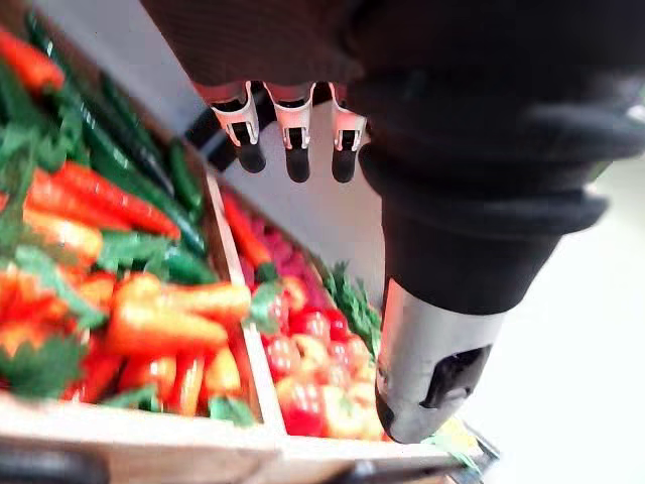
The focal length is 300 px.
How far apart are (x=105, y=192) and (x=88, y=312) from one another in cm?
15.7

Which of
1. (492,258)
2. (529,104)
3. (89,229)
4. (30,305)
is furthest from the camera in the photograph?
(89,229)

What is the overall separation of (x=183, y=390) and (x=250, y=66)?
10.29 inches

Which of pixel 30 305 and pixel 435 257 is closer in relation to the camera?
pixel 435 257

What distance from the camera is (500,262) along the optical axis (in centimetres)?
7.0

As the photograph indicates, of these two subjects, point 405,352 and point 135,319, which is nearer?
point 405,352

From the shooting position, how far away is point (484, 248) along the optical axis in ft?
0.23

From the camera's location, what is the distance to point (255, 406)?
0.29 meters

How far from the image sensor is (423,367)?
3.51 inches

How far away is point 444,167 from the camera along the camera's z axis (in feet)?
0.20

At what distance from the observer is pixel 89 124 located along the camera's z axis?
36.4 centimetres

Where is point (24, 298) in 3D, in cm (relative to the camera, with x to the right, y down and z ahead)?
(-19.9, 3.1, 19.7)

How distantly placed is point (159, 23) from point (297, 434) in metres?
0.35

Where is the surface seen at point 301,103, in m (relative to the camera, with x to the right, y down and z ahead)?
(-0.014, -0.073, 0.150)

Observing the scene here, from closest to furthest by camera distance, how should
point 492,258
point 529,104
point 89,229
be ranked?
point 529,104 < point 492,258 < point 89,229

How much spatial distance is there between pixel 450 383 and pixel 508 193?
0.192 feet

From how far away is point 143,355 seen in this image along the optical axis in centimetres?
24.4

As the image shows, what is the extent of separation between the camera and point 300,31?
0.06 m

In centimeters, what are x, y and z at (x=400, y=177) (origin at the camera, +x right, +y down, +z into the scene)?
(1.5, -1.6, 6.6)

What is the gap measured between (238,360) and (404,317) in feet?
0.90

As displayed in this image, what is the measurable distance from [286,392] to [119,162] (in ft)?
1.14

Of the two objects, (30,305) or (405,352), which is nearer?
(405,352)

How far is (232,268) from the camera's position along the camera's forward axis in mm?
423
